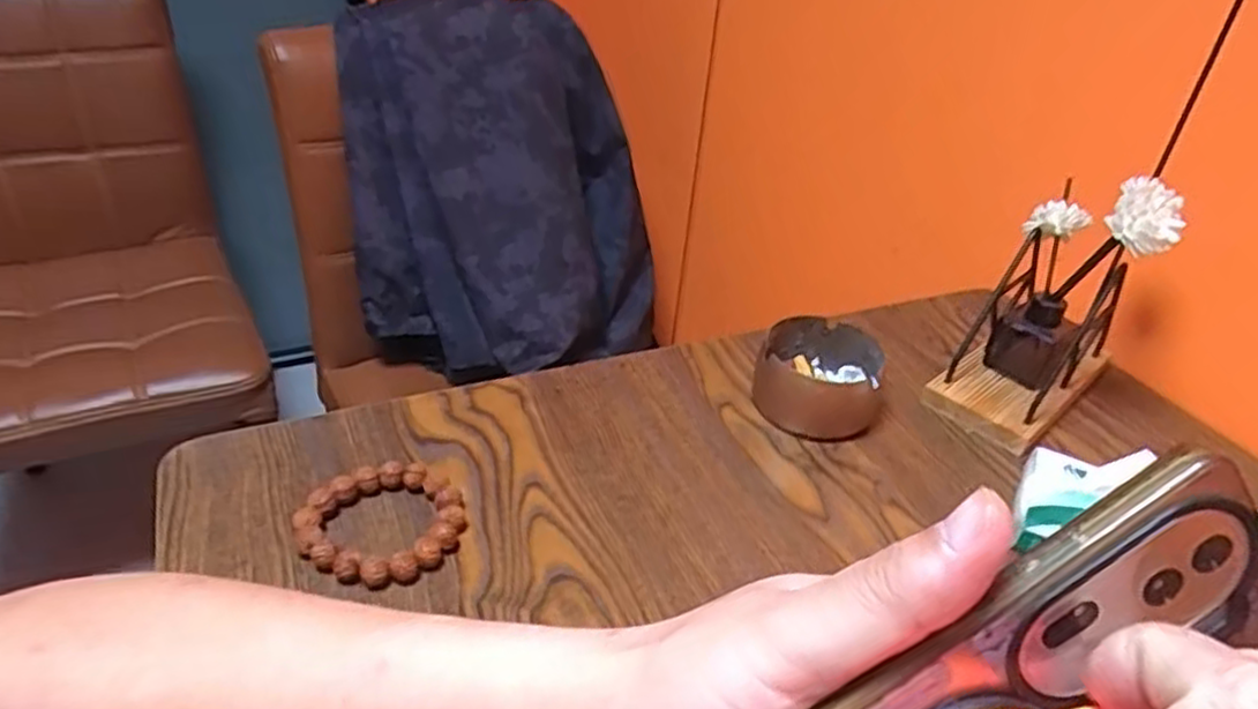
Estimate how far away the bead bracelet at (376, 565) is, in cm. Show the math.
Edge pixels: (291, 523), (468, 523)
Real size ≈ 9.8 cm
Size in pixels = 468 − 291 = 177 px
Focal length ≈ 810 px
Depth = focal length × real size / size in pixels = 810 × 9.8 / 177 = 44.8 cm
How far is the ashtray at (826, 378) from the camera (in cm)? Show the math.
Edge pixels: (752, 378), (881, 378)
Real size ≈ 9.3 cm
Size in pixels = 881 − 752 = 129 px
Depth = focal length × real size / size in pixels = 810 × 9.3 / 129 = 58.4 cm
